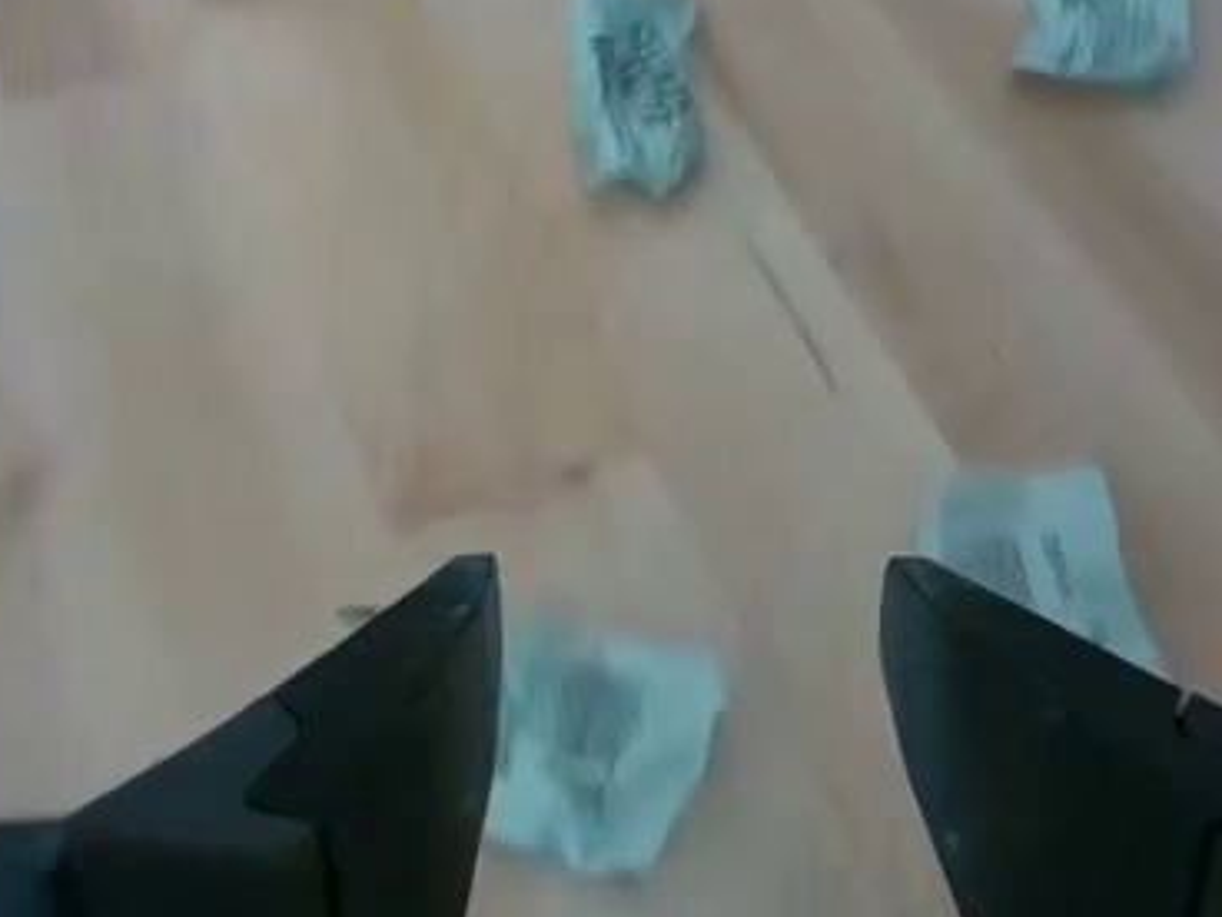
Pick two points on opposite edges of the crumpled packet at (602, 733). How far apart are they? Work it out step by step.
True size ≈ 3.2 cm
Edges: (575, 873), (621, 638)
Size in the image = √((621 - 575)² + (873 - 638)²) = 239 px
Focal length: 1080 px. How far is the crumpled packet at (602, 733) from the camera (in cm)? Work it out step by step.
Distance from the camera = focal length × true size / size in the image = 1080 × 3.2 / 239 = 14.5 cm
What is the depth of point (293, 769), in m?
0.06
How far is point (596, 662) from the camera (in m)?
0.15
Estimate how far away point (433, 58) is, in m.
0.22
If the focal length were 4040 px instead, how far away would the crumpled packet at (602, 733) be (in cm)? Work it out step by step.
Distance from the camera = focal length × true size / size in the image = 4040 × 3.2 / 239 = 54.1 cm
